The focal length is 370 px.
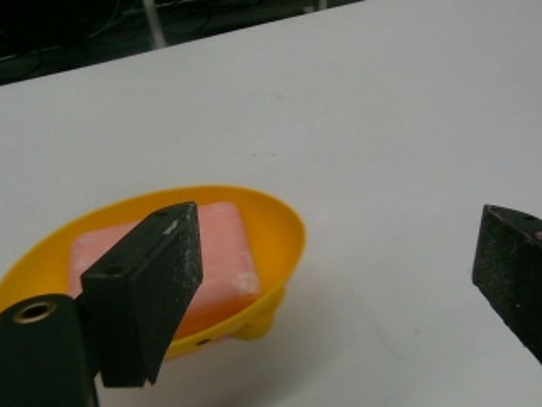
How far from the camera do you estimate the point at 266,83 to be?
1.077 feet

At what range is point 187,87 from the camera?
0.33 meters

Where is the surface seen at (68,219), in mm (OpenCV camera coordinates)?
(-128, 10, 245)

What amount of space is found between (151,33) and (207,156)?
59.72 inches

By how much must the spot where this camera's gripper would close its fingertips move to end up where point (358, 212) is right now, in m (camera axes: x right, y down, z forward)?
(0.039, -0.001, 0.128)

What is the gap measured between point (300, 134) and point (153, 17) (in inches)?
58.35

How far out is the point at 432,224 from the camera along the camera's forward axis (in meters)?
0.23

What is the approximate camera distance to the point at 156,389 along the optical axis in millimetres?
181

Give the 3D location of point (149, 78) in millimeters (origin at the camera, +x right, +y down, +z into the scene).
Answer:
(-107, -111, 336)

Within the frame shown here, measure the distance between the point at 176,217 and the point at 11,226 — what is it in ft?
0.68

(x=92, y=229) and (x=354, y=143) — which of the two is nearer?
(x=92, y=229)

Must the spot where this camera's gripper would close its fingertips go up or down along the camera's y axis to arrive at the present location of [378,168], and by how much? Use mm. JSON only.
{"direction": "up", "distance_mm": 33}

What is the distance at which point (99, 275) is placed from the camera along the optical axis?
2.66 inches

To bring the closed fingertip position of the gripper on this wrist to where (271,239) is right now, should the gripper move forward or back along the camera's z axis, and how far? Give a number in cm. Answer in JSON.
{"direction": "forward", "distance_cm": 7.0}

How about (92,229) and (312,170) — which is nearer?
(92,229)

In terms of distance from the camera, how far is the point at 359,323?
19.6 cm

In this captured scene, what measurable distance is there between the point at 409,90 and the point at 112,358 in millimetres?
318

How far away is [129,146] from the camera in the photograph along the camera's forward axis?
284mm

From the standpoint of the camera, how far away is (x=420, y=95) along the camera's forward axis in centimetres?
31.4

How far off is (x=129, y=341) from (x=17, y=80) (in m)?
1.70

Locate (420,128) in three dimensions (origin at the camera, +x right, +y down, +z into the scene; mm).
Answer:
(121, -61, 288)

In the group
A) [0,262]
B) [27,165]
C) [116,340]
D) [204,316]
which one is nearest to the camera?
[116,340]

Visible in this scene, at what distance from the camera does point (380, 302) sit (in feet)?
0.66

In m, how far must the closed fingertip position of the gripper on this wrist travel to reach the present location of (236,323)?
0.06

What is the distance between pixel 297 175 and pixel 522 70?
10.27 inches

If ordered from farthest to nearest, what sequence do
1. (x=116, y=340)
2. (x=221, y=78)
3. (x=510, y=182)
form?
(x=221, y=78) > (x=510, y=182) > (x=116, y=340)

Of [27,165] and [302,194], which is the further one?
[27,165]
